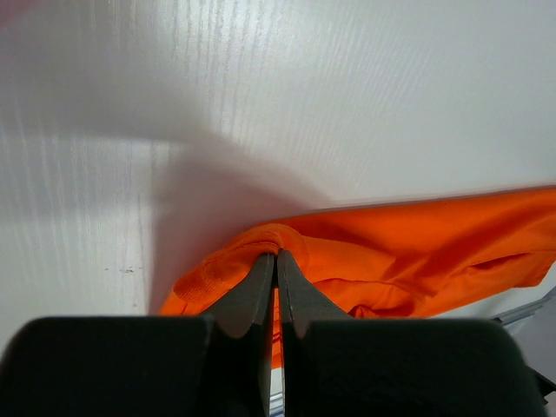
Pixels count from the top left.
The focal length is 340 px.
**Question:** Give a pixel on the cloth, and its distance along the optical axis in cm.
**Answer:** [366, 261], 25.5 centimeters

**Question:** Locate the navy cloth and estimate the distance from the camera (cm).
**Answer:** I'd need a view that shows the navy cloth, and this one doesn't.

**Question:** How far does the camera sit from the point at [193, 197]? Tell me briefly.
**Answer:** Depth: 17.7 centimeters.

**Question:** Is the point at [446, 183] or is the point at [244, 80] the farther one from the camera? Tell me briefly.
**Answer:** The point at [446, 183], it's more distant.

